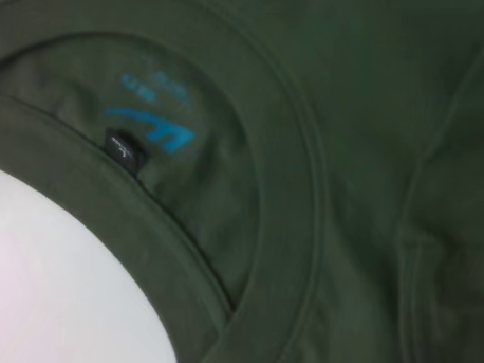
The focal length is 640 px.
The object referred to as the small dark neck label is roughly 20mm long.
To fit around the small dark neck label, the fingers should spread 11mm.
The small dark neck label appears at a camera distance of 240mm.
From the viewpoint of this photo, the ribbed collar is 229mm away.
